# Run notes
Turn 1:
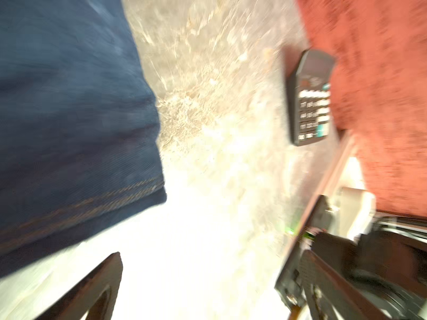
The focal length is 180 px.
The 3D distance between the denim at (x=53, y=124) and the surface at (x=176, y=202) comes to 12.1 centimeters.
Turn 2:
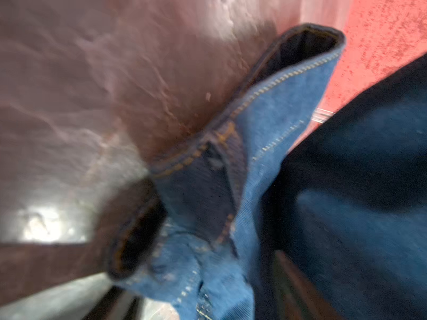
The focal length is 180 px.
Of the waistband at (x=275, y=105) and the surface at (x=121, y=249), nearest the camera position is the surface at (x=121, y=249).
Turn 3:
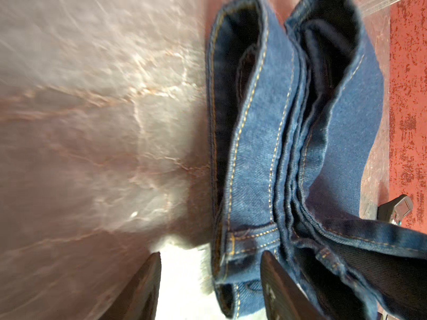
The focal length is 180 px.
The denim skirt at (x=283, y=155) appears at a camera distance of 11.9 centimeters.
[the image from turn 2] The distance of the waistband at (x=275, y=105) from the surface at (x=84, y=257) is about 10.3 centimeters.
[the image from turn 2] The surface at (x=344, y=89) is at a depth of 54.6 centimeters.
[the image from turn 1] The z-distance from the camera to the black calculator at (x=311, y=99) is 32.1 centimeters.
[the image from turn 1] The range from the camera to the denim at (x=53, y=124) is 13.0 centimeters.
